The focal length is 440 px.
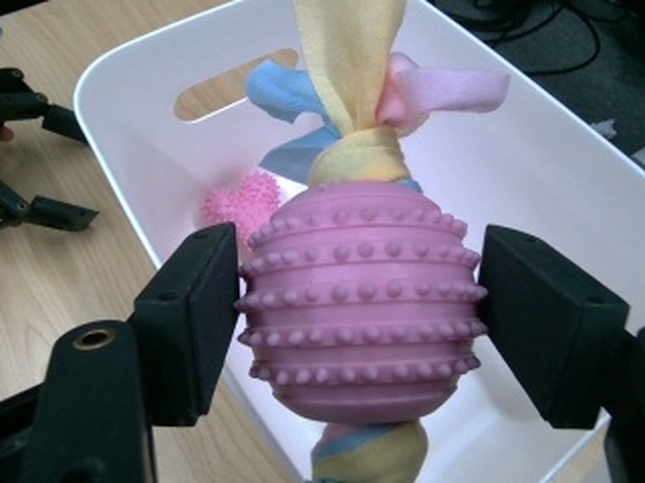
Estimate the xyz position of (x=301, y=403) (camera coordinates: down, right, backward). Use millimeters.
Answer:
(29, -4, -78)

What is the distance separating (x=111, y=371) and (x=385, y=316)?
43 millimetres

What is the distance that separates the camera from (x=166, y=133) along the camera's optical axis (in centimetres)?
25.2

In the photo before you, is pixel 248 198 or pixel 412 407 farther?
pixel 248 198

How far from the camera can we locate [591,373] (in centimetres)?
7.1

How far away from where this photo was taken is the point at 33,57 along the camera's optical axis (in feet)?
1.318

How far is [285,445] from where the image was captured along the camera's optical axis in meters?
0.255

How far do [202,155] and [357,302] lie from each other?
23.4 centimetres

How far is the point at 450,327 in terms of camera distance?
0.255ft

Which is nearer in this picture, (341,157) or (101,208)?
(341,157)

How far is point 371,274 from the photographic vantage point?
78 millimetres

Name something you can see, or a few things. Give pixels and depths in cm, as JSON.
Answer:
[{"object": "small pink spiky ball", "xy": [242, 202], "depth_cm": 30.5}, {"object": "white bin", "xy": [593, 212], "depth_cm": 20.8}]

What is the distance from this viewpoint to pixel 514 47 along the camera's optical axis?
1468mm

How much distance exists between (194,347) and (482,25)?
172.2cm

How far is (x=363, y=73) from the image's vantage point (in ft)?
0.316

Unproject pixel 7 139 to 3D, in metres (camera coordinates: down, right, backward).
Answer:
(-0.078, -0.241, -0.333)

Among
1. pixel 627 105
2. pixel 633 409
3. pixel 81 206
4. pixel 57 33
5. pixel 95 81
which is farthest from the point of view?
pixel 627 105

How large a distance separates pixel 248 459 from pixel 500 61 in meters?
0.256
